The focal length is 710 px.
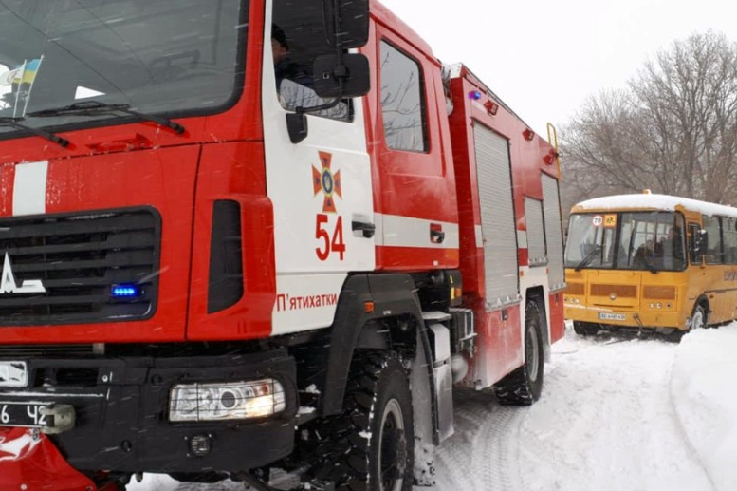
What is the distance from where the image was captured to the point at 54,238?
3.00 metres

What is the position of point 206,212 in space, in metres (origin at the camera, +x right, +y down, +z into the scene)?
(-0.63, -0.13, 2.79)

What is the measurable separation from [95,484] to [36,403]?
45cm

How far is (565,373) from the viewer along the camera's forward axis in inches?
381

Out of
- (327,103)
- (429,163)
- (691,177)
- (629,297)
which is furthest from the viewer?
(691,177)

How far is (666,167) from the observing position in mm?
45047

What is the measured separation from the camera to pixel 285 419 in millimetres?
2931

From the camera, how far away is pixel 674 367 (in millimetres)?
8809

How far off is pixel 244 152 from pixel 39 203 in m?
0.91

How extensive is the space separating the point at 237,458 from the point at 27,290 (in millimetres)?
1135

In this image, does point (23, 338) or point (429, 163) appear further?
point (429, 163)

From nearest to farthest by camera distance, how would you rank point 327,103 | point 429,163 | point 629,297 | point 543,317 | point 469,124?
point 327,103, point 429,163, point 469,124, point 543,317, point 629,297

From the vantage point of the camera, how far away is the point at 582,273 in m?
14.0

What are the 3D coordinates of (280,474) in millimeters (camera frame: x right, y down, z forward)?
(-442, 1151, 3584)

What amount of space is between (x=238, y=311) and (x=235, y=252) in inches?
9.1

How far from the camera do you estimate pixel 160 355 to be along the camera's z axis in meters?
2.97

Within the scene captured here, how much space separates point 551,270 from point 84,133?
6.90 meters

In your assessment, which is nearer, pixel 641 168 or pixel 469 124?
pixel 469 124

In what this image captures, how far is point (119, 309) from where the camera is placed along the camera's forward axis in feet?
9.48

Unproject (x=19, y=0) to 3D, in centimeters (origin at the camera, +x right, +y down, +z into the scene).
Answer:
(-170, -119, 356)

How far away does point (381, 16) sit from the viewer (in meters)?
4.47

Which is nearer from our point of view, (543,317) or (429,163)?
(429,163)

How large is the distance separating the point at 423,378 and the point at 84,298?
2264 millimetres
